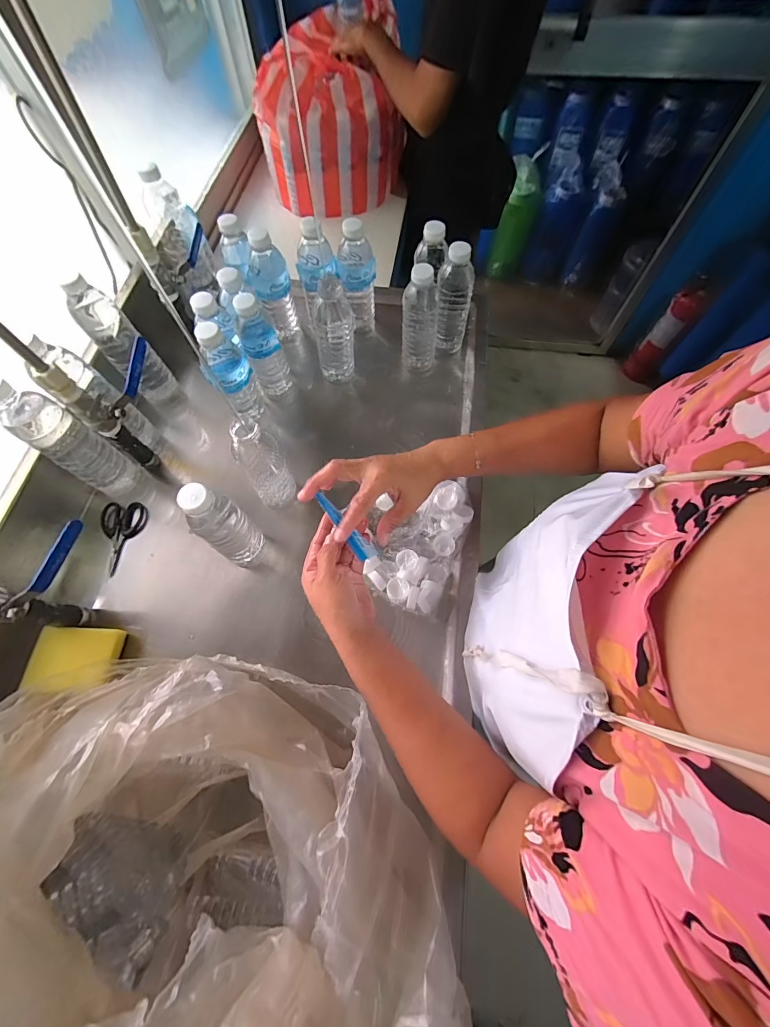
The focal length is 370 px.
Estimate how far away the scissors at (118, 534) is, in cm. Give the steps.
Opposite edges: (148, 512), (108, 575)
Real span across the view: about 11.1 cm
Span in pixels = sqrt((148 - 108)^2 + (575 - 512)^2) = 75 px
Depth = focal length * real span / span in pixels = 370 * 11.1 / 75 = 54.8 cm
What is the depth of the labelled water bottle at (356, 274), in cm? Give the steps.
Opposite edges: (349, 217), (368, 333)
Real span across the view: about 20.2 cm
Span in pixels = sqrt((368 - 349)^2 + (333 - 217)^2) = 118 px
Depth = focal length * real span / span in pixels = 370 * 20.2 / 118 = 63.3 cm
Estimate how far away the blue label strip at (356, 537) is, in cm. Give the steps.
Opposite edges: (319, 491), (371, 558)
Real span across the view: about 9.1 cm
Span in pixels = sqrt((371 - 319)^2 + (558 - 491)^2) = 85 px
Depth = focal length * real span / span in pixels = 370 * 9.1 / 85 = 39.6 cm
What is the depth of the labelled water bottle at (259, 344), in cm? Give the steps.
Opposite edges: (236, 295), (285, 394)
Real span across the view: about 17.4 cm
Span in pixels = sqrt((285 - 236)^2 + (394 - 295)^2) = 110 px
Depth = focal length * real span / span in pixels = 370 * 17.4 / 110 = 58.5 cm
